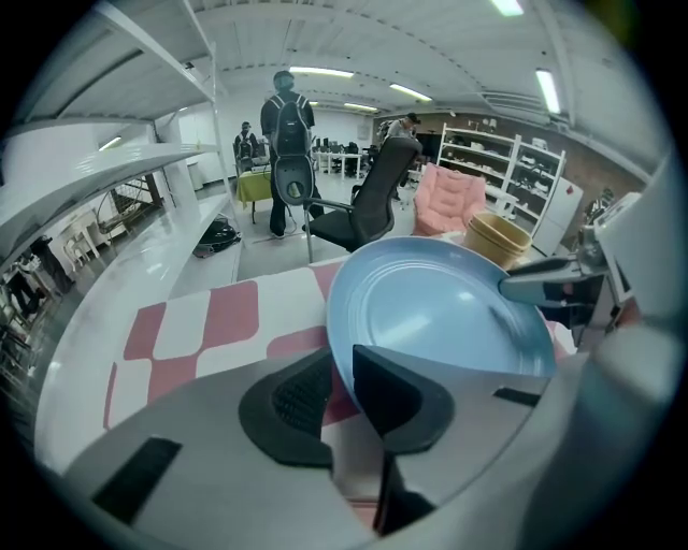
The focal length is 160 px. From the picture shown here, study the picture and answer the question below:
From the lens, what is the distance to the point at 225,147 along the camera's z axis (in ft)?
9.960

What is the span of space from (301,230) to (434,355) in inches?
77.51

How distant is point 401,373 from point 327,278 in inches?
5.80

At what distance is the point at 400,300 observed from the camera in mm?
172

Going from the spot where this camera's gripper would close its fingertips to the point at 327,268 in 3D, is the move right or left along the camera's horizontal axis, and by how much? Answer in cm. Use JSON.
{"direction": "left", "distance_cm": 2.7}

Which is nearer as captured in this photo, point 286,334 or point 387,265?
point 286,334

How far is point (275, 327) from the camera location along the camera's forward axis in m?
0.148

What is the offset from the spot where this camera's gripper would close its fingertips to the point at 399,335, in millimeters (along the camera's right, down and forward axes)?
(49, 12, 38)

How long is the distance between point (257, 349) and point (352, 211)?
708 mm

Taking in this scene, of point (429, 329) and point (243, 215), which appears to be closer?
point (429, 329)

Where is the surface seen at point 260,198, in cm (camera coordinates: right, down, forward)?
(-102.9, -90.7, 183.7)

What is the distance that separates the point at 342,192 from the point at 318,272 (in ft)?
10.984

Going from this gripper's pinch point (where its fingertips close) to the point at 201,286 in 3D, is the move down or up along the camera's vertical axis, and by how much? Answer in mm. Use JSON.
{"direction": "down", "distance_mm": 61}

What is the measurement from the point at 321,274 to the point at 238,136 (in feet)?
14.593

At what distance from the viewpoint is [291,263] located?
1.449m

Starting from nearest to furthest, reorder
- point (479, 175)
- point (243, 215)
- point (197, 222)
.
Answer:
point (197, 222) < point (243, 215) < point (479, 175)

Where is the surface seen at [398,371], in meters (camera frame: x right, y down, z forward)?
(0.027, 0.050, 0.069)

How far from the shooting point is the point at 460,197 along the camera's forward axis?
51.79 inches

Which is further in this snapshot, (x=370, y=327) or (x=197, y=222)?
(x=197, y=222)

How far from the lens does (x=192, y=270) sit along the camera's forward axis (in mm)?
1002

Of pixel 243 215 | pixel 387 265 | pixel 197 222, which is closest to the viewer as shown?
pixel 387 265

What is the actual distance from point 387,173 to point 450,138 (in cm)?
473.4

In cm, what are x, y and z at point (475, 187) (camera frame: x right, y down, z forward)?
(129.5, -79.6, 120.3)

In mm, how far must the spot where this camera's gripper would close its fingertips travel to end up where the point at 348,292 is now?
58

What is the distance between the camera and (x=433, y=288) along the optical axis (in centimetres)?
18.6

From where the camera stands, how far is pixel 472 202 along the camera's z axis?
3.969 ft

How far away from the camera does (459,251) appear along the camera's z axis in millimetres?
207
